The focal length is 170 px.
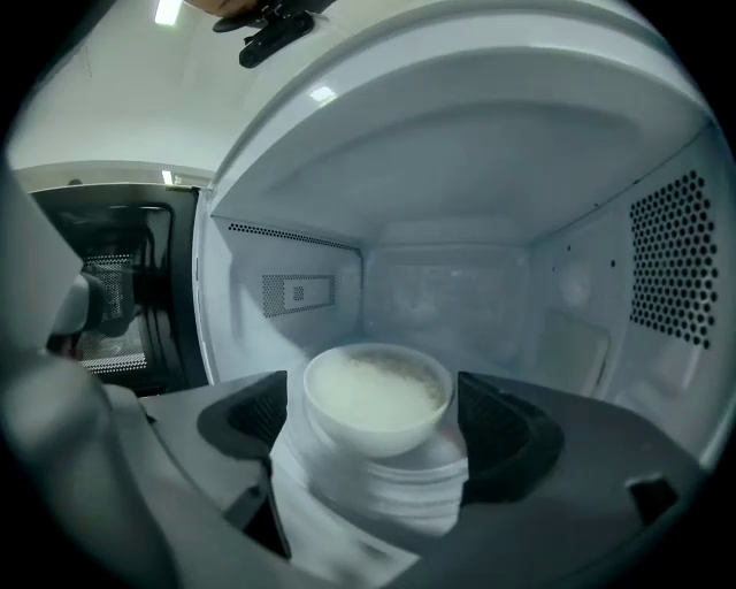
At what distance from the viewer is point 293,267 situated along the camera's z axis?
220mm

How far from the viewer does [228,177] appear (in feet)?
0.257

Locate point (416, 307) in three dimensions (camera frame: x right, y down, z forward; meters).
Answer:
(0.080, 0.023, 0.285)

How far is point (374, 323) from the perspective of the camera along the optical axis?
0.330m

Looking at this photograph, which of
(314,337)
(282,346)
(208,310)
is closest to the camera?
(208,310)

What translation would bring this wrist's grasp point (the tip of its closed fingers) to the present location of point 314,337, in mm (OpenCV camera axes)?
(-76, 13, 145)

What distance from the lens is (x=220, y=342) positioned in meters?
0.132

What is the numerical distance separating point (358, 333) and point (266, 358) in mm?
172

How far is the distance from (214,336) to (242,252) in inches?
3.34

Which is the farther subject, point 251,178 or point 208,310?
point 208,310

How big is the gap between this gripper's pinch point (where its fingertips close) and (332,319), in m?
0.194

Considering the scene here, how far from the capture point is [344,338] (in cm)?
29.0

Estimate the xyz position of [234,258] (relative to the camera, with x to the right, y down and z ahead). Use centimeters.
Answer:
(-12.8, -3.4, 13.9)

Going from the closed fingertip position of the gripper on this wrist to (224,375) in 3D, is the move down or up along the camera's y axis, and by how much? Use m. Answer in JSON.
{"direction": "down", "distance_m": 0.028}

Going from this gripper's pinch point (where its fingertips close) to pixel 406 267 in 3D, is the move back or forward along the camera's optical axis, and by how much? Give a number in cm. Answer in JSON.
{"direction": "forward", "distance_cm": 18.0}

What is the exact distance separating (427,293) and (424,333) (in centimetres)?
6.6

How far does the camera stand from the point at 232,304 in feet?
0.475

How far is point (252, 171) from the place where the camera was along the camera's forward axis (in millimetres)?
68

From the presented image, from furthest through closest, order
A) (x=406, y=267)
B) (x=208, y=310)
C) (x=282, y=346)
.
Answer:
1. (x=406, y=267)
2. (x=282, y=346)
3. (x=208, y=310)

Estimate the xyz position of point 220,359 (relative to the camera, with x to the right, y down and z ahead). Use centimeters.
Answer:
(-14.4, 6.4, 13.2)

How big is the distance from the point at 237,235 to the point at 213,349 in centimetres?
11.1

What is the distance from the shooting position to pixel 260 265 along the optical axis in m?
0.176

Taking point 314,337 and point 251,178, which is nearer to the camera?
point 251,178

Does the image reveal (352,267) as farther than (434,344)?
Yes

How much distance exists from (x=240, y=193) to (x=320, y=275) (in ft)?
0.590

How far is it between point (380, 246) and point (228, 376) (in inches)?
11.30

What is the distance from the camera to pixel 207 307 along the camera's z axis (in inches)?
4.86
